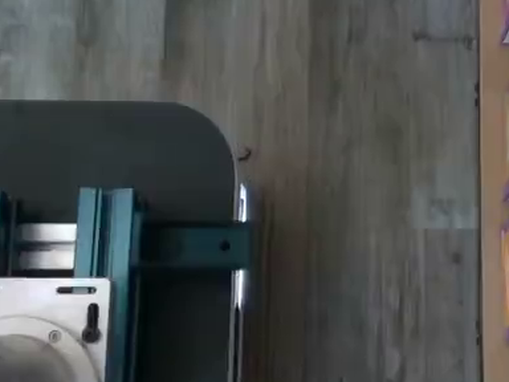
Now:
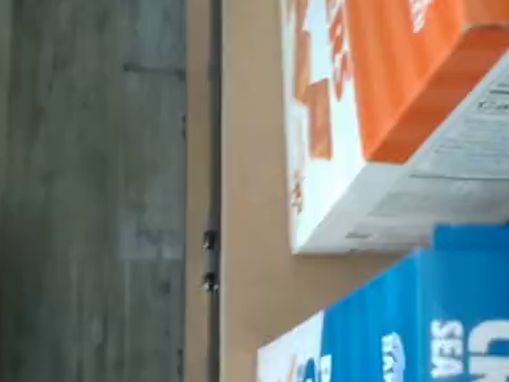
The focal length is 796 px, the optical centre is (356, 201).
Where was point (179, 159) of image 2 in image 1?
[468, 129]
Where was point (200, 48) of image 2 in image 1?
[493, 14]
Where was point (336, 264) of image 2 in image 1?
out of view
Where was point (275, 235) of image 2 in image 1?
out of view
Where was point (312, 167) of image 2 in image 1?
out of view
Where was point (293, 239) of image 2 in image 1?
out of view
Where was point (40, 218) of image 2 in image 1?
[340, 187]
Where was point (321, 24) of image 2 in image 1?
out of view
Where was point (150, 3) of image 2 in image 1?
out of view
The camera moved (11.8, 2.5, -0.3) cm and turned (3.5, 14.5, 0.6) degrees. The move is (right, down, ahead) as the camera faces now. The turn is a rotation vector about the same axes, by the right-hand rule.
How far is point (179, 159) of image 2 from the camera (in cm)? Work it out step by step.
In image 1: (468, 129)
Lens distortion: small
Corrected for the turn = (468, 129) rotated by (-3.5, -14.5, -0.6) degrees = (265, 178)
Disparity in x = 265 − 179 = 86 px
Pixels from centre = 265 − 356 = -91 px
Depth = (focal length × move right − pixels from centre × move ahead) ÷ disparity = (796 × 11.8 − (-91) × (-0.3)) ÷ 86 = (9392.8 − 27.3) ÷ 86 = 9365.5 ÷ 86 = 108.9 cm
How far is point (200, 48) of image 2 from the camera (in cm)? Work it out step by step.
In image 1: (493, 14)
Lens distortion: small
Corrected for the turn = (493, 14) rotated by (-3.5, -14.5, -0.6) degrees = (288, 66)
Disparity in x = 288 − 200 = 88 px
Pixels from centre = 288 − 356 = -68 px
Depth = (focal length × move right − pixels from centre × move ahead) ÷ disparity = (796 × 11.8 − (-68) × (-0.3)) ÷ 88 = (9392.8 − 20.4) ÷ 88 = 9372.4 ÷ 88 = 106.5 cm
